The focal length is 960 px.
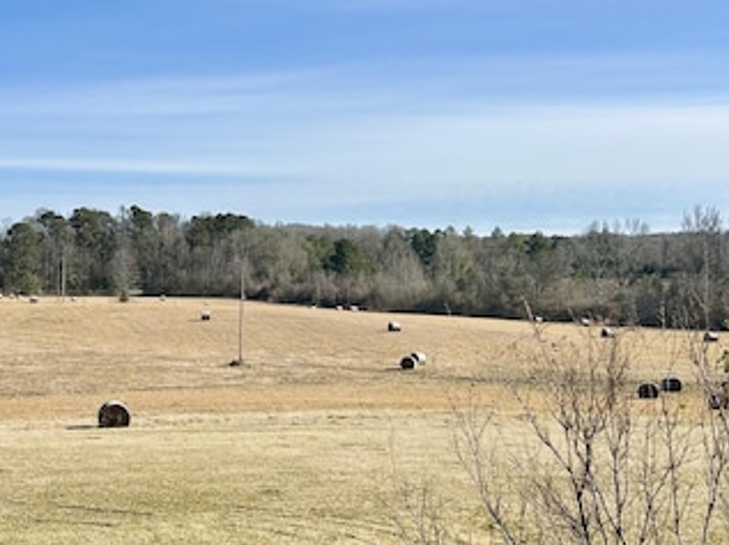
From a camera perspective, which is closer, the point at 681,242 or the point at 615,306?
the point at 615,306

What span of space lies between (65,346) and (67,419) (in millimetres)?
27178

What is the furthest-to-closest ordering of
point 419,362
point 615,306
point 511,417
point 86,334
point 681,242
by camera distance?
point 681,242 → point 86,334 → point 419,362 → point 511,417 → point 615,306

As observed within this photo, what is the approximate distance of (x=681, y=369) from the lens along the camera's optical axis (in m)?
39.9

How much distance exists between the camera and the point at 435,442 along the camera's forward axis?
24133 millimetres

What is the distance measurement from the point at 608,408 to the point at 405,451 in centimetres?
1355

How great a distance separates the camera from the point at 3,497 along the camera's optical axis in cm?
1644

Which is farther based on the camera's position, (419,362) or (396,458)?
(419,362)

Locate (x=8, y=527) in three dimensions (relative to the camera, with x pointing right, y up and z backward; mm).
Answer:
(-5614, -4051, -14411)

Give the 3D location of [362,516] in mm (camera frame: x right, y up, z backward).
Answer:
(-61, -4112, -16174)

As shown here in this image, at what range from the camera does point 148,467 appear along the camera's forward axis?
1954 centimetres

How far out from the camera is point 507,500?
16573 mm

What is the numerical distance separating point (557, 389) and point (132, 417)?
20297 mm

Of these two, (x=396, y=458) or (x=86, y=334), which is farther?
(x=86, y=334)

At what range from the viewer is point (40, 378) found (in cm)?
3910

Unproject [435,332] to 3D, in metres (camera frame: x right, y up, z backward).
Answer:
(4.65, -4.08, -65.79)

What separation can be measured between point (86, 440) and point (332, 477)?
289 inches

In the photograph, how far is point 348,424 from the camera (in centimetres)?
2756

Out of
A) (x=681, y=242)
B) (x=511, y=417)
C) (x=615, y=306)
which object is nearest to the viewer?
(x=615, y=306)

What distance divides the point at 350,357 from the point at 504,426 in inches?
1003

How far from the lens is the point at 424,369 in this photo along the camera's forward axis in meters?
46.3

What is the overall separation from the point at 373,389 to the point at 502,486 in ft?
68.3

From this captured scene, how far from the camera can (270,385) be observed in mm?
39522
